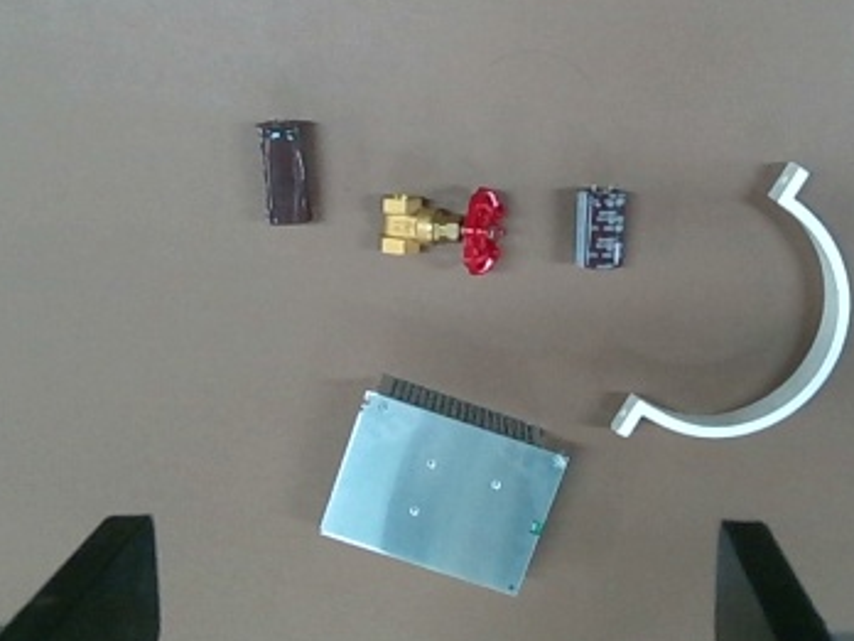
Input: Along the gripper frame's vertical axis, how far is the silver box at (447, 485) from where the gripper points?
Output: 141 millimeters down
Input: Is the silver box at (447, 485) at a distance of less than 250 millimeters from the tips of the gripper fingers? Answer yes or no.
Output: no
